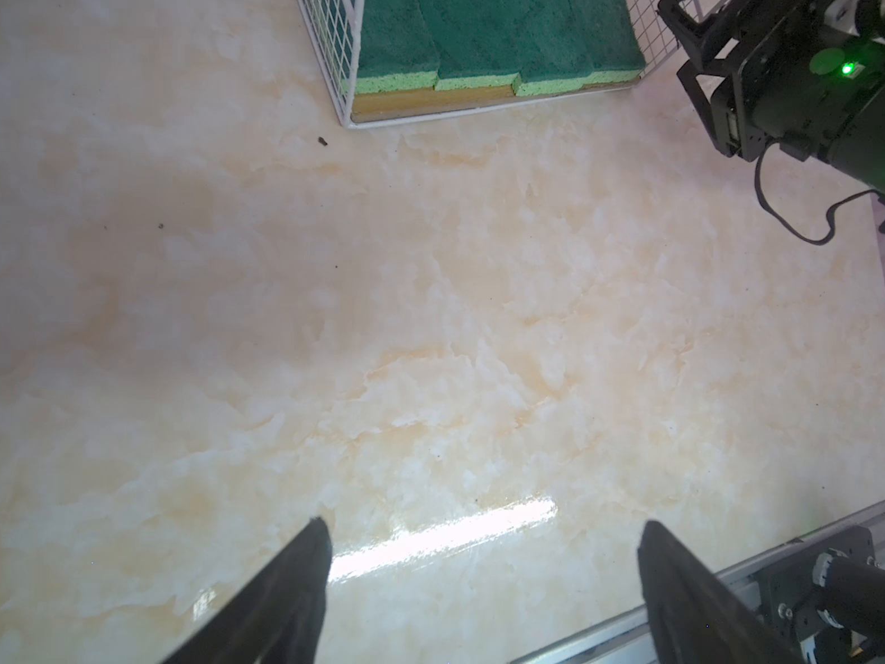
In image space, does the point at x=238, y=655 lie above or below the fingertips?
The point at x=238, y=655 appears below the fingertips in the frame.
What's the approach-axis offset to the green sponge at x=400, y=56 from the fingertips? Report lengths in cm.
About 24 cm, forward only.
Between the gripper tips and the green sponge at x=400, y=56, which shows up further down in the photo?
The gripper tips are further down in the photo.
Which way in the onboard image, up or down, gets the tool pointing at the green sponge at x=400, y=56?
Shift up, then it points at the green sponge at x=400, y=56.
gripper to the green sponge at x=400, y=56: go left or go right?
It's left for the green sponge at x=400, y=56.
